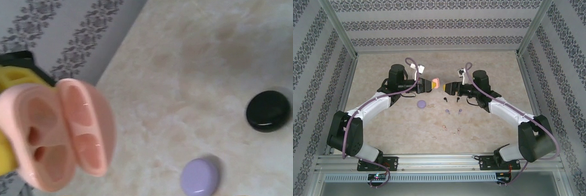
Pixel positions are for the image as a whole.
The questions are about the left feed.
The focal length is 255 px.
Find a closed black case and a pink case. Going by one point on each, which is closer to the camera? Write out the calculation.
Closed black case: pixel (268, 110), depth: about 27.5 cm
Pink case: pixel (56, 132), depth: about 11.1 cm
Comparison: 11.1 < 27.5
Closer: pink case
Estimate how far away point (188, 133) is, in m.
0.371
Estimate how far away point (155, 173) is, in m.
0.382
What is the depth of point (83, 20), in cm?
69.6
